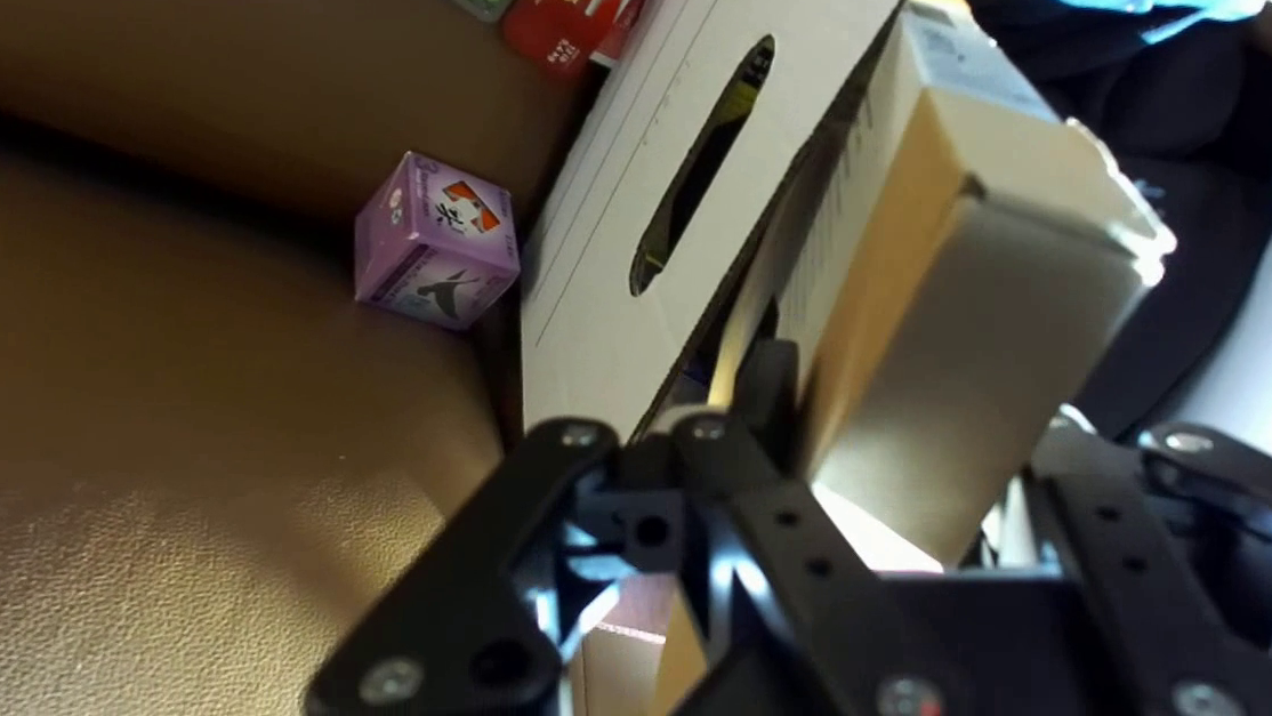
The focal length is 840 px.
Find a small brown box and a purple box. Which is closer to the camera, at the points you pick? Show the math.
Small brown box: at (954, 351), depth ≈ 11.3 cm
Purple box: at (440, 249), depth ≈ 41.0 cm
Depths: 11.3 < 41.0
Answer: small brown box
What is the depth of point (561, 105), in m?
0.46
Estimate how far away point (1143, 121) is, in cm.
35.8
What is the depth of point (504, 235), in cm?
44.3
